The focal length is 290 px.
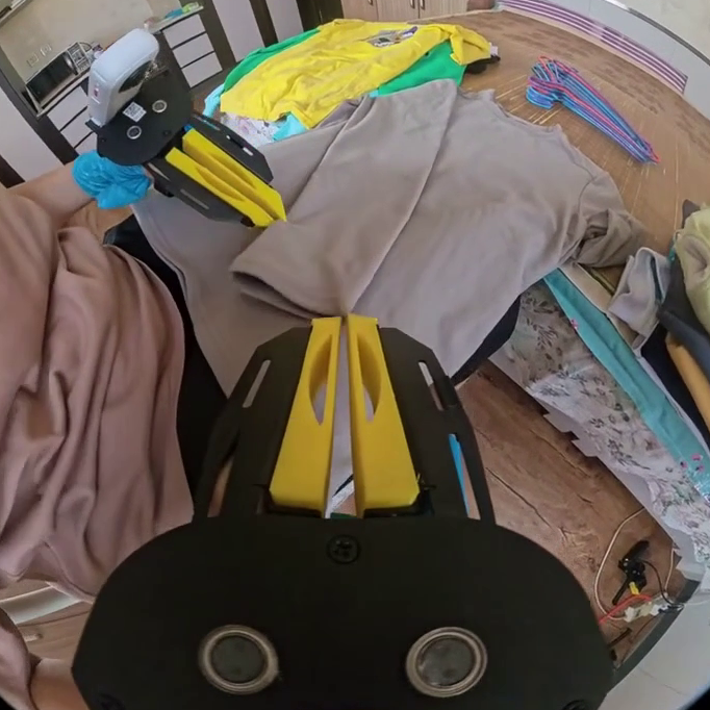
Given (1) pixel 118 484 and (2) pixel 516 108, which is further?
(2) pixel 516 108

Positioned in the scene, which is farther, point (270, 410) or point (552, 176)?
point (552, 176)

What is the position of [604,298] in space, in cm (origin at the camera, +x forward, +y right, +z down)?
(33.2, 37.1, -7.3)

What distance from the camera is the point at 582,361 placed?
0.416 metres

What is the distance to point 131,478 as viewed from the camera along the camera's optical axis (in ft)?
0.564

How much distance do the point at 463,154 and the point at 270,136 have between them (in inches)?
21.24

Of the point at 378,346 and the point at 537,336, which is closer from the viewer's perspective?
the point at 378,346

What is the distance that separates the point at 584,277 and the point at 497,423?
0.644 metres

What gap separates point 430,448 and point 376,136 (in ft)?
1.713

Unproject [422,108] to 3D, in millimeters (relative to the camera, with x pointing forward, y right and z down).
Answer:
(438, 141, -483)

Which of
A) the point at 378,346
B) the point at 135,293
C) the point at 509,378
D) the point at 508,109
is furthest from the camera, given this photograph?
the point at 509,378

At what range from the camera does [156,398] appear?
8.34 inches

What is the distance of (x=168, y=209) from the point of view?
301mm

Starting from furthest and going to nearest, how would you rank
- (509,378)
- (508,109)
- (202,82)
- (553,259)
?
(202,82), (509,378), (508,109), (553,259)

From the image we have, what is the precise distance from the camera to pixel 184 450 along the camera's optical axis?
0.210 meters

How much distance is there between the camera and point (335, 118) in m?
0.446

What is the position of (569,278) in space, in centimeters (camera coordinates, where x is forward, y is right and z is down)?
(34.4, 31.2, -10.2)

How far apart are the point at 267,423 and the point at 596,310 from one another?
18.34 inches

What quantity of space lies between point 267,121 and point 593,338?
0.867 m

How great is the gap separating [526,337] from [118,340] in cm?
64.2

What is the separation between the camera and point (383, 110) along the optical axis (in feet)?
1.426

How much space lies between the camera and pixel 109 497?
6.15 inches

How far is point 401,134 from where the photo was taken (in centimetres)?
41.8
